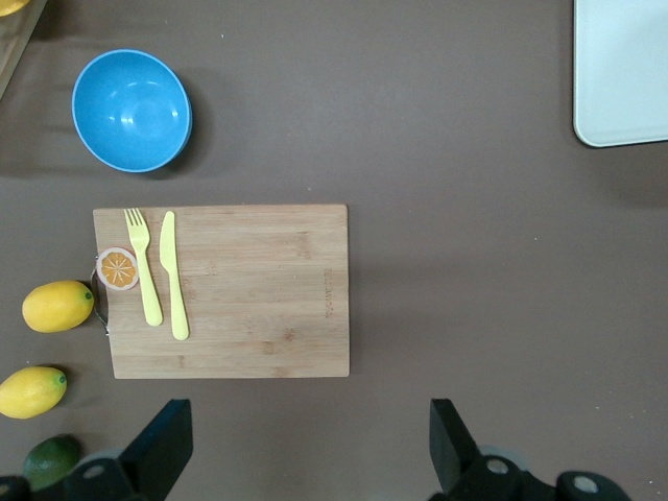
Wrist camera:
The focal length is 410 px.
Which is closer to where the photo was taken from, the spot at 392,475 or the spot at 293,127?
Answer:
the spot at 293,127
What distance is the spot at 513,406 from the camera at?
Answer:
roughly 580 mm
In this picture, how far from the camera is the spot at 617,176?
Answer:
roughly 520 mm
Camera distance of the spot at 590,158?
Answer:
roughly 516 mm
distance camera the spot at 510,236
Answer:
roughly 535 mm
